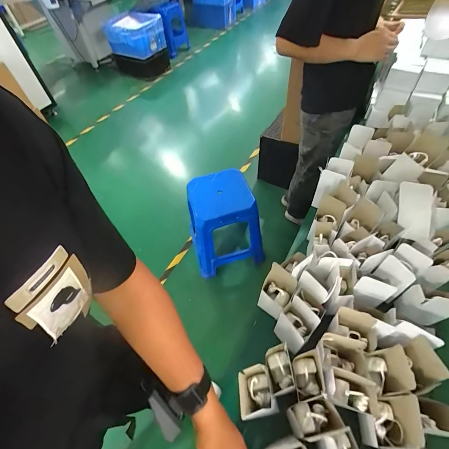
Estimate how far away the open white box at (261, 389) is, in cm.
45.0
